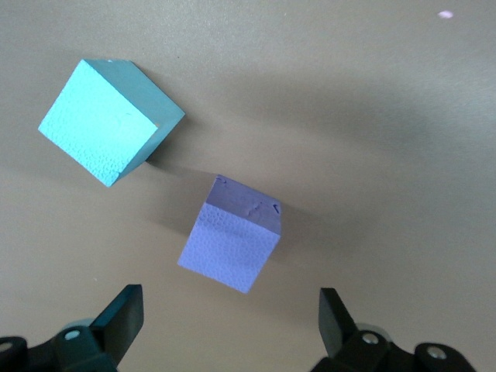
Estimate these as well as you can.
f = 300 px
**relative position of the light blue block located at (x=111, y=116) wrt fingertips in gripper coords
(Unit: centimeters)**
7.7 left, then 10.5 up, then 3.2 forward

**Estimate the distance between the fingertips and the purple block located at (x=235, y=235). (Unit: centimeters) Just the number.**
5.8

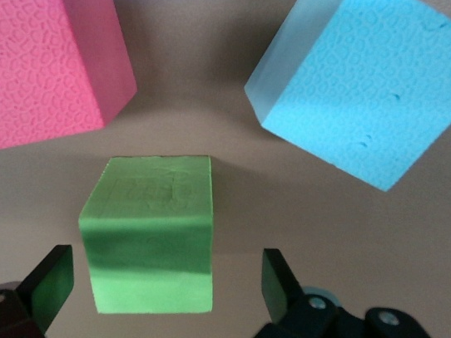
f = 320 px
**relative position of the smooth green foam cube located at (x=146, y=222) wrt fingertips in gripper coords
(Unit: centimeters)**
0.7 left, then 3.1 up, then 2.5 back

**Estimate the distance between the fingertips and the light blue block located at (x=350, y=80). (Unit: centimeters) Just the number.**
11.9

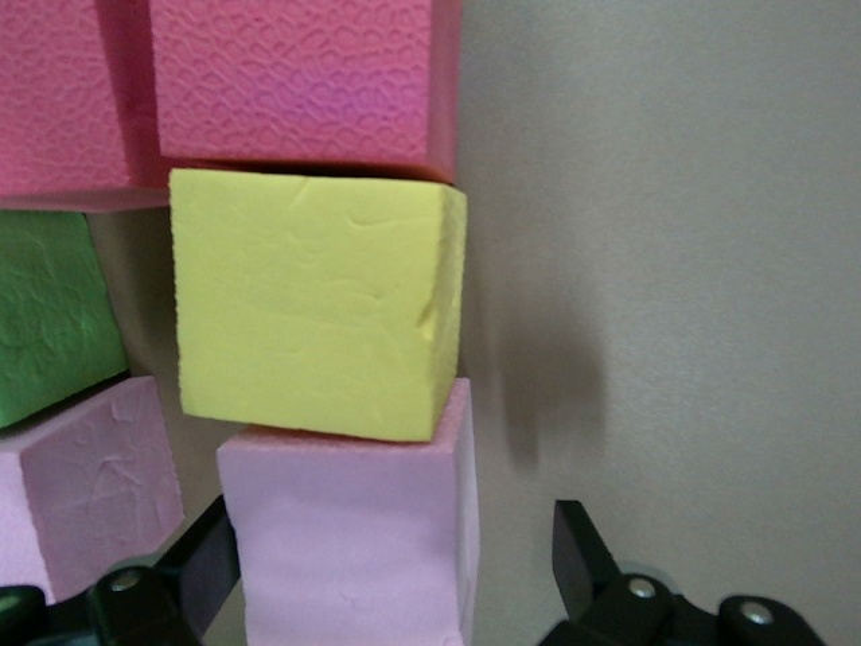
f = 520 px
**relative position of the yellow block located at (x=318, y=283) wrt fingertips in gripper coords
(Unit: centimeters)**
1.5 left, then 7.6 up, then 4.3 back

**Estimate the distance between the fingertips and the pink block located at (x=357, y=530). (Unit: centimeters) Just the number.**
4.1

